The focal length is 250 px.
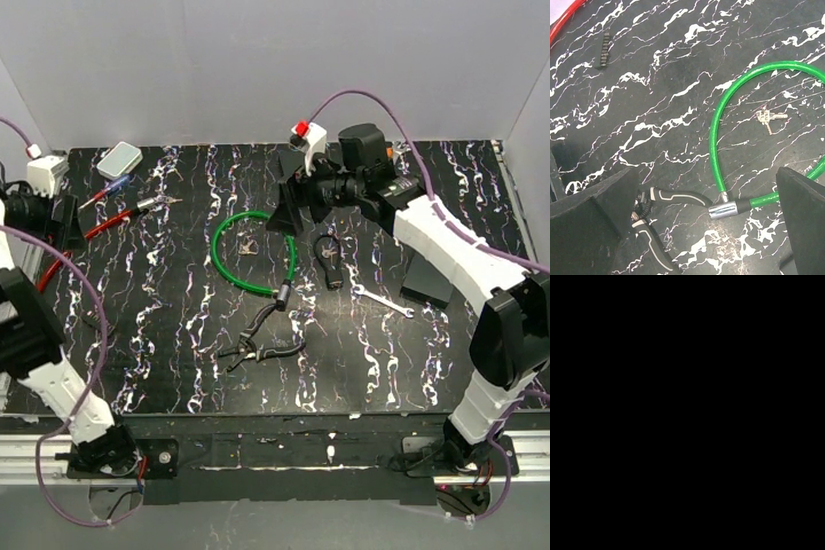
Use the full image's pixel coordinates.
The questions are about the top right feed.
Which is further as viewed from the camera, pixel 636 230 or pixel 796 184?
pixel 636 230

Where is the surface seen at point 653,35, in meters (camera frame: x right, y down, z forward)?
(-0.063, -0.194, 0.480)

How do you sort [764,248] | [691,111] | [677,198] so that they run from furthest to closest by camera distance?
1. [691,111]
2. [677,198]
3. [764,248]

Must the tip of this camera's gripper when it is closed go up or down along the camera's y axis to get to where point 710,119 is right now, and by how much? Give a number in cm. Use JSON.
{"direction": "up", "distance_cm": 4.9}

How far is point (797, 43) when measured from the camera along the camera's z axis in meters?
0.373

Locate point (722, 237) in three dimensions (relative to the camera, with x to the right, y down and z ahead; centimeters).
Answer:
(5.0, 14.3, 35.2)

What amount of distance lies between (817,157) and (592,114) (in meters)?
0.401

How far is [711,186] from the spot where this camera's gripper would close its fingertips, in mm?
233

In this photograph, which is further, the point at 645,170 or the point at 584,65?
the point at 584,65

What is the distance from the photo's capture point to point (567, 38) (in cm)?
56.6

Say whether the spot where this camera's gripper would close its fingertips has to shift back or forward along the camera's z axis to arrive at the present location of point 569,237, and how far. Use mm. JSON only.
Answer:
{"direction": "back", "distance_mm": 69}

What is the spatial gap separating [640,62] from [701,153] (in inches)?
8.53

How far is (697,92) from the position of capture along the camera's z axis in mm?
419

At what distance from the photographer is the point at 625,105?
46.8cm

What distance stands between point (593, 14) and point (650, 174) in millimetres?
378

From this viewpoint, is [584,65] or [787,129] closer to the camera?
[787,129]

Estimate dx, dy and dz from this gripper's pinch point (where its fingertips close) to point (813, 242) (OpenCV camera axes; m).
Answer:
(0.037, 0.021, -0.056)

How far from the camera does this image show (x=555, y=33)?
57.7cm

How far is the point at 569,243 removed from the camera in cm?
8.0

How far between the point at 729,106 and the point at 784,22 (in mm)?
164

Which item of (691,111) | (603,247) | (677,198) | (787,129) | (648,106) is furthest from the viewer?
(648,106)

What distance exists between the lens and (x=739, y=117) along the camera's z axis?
1.252 ft

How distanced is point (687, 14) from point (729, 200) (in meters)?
0.342

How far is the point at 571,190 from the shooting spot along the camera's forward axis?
1.541ft

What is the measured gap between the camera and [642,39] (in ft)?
1.601

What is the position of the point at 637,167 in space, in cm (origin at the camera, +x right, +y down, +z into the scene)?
(-8.3, 5.1, 42.9)
